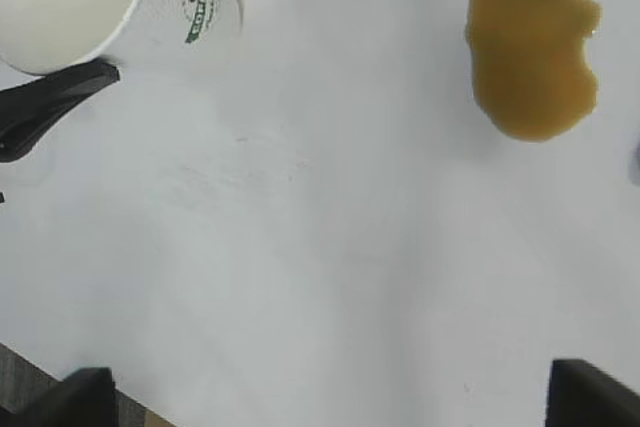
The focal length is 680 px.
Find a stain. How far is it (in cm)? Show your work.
Position in the image: (532, 20)
Edge pixels: (467, 38), (591, 35)
Apparent size = sqrt((591 - 467)^2 + (38 - 35)^2) = 124 px
True size ≈ 5.7 cm
Distance from the camera = focal length * true size / apparent size = 680 * 5.7 / 124 = 31.3 cm
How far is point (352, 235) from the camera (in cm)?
37.9
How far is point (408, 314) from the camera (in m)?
0.37
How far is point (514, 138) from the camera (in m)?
0.33
